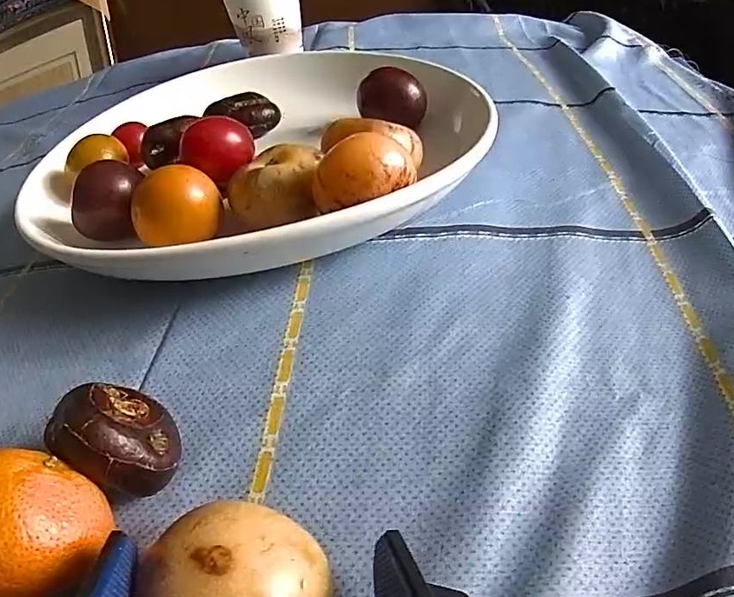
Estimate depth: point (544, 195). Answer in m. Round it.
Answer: Roughly 0.26 m.
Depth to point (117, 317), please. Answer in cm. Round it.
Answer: Roughly 21 cm.
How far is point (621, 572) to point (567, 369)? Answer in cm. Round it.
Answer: Roughly 7 cm.
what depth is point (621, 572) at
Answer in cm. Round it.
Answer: Roughly 12 cm.
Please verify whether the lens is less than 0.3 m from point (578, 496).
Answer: Yes.
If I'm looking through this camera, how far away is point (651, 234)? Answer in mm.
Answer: Roughly 230 mm.
